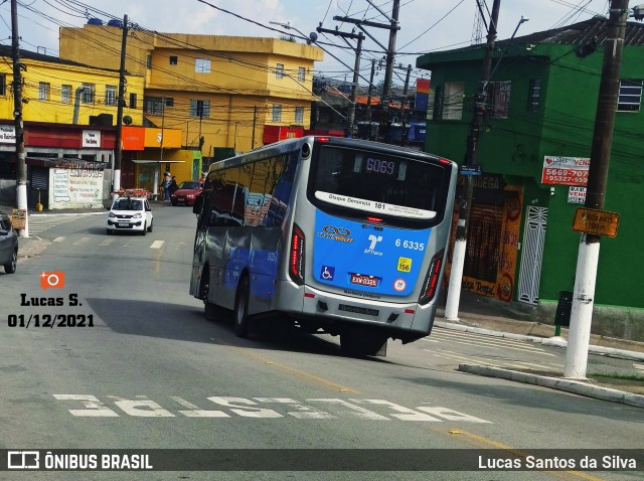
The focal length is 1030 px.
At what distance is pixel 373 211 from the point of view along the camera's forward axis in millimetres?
17156

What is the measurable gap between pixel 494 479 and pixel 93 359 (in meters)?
8.39

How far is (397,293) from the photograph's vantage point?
17.4m

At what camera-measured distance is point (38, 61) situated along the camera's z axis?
73.2m

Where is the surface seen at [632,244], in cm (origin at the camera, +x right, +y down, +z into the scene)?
(945, 11, 3133)

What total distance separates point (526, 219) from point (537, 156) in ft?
7.41

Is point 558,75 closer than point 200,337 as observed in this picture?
No

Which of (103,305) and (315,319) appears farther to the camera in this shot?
(103,305)

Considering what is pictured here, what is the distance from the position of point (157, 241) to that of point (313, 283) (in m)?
31.7

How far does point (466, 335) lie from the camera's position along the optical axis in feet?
91.6

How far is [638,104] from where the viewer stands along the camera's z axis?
31.1m

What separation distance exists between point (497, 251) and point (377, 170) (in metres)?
18.7

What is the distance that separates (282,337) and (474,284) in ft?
56.0

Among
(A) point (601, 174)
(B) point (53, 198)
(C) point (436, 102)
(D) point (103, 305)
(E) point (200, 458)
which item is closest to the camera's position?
(E) point (200, 458)

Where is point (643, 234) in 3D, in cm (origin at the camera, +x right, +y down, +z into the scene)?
(977, -17, 3128)

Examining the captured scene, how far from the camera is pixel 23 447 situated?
8.88 m

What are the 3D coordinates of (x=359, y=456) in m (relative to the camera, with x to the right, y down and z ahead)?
(0.33, 1.88, 8.97)

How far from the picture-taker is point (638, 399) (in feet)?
47.6

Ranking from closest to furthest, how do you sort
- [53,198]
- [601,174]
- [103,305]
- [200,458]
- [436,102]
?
[200,458] → [601,174] → [103,305] → [436,102] → [53,198]

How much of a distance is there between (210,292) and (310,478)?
15.7 metres

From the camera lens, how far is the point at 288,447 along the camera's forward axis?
920cm

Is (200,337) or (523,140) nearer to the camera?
(200,337)

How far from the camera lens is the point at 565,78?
105 ft
